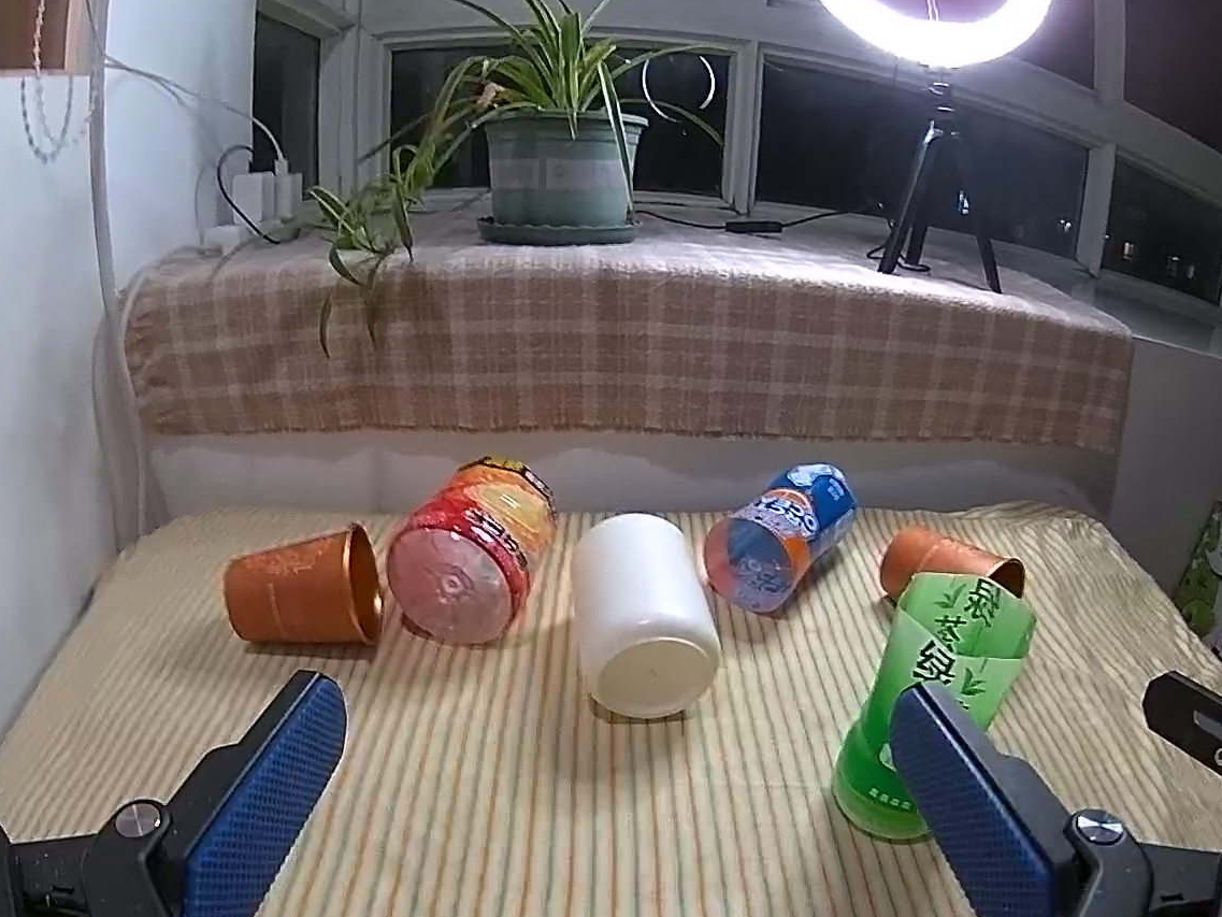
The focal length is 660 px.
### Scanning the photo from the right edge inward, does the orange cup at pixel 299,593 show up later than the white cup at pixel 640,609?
Yes.

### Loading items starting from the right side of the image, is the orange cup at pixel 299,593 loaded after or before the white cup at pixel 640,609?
After.

